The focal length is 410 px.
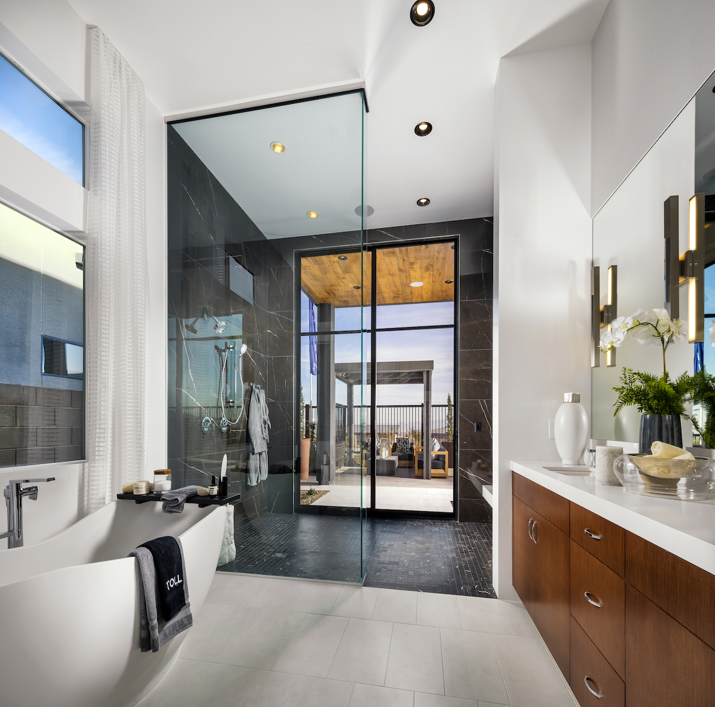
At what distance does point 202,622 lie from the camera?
7.14 ft

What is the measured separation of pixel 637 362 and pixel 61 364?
9.52 feet

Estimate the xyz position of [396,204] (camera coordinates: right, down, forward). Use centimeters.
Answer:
(41, -153, 425)

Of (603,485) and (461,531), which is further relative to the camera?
(461,531)

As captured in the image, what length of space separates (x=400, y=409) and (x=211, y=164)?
2960mm

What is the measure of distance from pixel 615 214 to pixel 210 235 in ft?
8.39

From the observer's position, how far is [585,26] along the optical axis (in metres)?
2.38

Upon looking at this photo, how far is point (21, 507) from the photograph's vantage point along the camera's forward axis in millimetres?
1732

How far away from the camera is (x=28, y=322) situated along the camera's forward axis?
2.04 m

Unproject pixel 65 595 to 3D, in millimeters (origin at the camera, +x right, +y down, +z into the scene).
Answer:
(-831, 689, 1179)

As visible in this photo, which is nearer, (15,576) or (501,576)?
(15,576)

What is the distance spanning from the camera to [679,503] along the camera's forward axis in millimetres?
1221

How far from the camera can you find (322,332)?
8.80ft

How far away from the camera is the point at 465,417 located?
14.2ft

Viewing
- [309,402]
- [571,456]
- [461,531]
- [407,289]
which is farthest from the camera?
[407,289]

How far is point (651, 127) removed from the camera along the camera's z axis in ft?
6.05

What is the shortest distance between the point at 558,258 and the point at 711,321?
3.79 ft

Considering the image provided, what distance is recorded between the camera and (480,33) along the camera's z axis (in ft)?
7.79

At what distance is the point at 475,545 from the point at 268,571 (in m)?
1.77

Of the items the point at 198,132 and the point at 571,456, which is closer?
the point at 571,456

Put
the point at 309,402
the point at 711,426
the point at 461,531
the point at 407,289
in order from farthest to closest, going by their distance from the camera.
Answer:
the point at 407,289, the point at 461,531, the point at 309,402, the point at 711,426

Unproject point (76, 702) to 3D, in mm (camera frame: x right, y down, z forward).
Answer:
(-841, 1043, 1237)

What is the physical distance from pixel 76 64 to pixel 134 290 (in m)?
1.26
